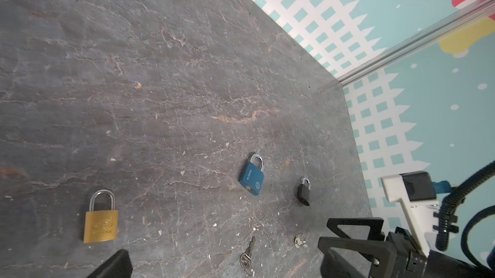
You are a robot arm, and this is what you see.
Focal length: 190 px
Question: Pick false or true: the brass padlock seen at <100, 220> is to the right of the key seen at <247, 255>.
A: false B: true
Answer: A: false

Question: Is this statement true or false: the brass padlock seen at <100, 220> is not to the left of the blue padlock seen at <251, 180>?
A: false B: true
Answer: A: false

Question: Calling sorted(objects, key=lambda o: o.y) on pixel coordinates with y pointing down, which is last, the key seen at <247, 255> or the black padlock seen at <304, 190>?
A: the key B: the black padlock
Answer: A: the key

